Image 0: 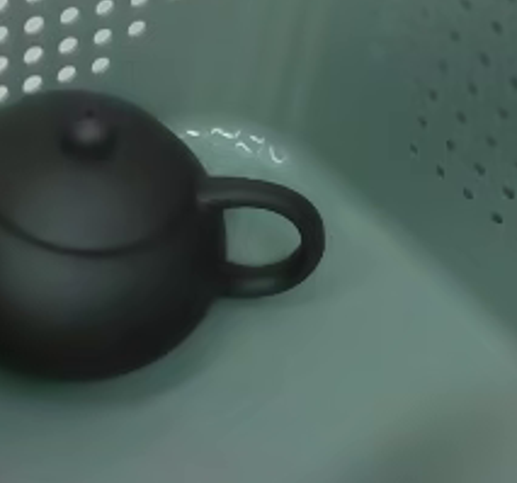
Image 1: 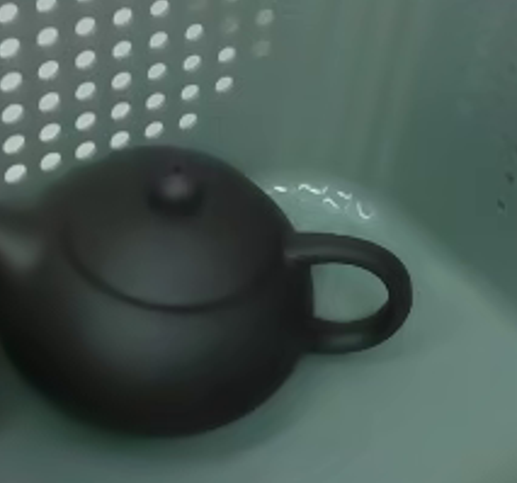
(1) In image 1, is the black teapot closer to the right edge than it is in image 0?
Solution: yes
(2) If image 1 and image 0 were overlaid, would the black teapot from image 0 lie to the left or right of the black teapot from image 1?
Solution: left
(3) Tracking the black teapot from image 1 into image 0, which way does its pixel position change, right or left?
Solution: left
